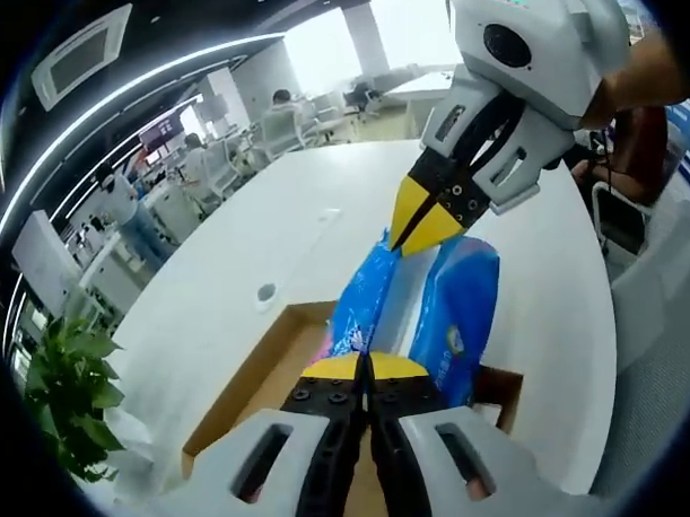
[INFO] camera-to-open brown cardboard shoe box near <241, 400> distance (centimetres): 26.9
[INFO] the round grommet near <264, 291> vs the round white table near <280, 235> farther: round white table
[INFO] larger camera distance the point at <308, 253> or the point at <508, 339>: point at <308, 253>
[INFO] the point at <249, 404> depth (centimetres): 27.2
